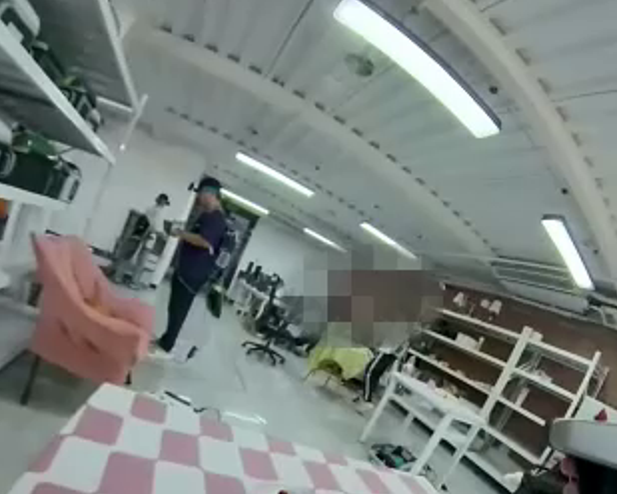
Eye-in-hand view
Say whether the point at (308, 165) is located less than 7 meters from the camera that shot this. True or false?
true

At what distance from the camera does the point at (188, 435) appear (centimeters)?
approx. 40.9 centimeters

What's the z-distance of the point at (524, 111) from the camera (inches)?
approx. 69.2 inches

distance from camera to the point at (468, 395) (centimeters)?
approx. 368.0 centimeters

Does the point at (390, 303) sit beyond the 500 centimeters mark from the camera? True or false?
false

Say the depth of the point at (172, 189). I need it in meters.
approx. 5.112 meters

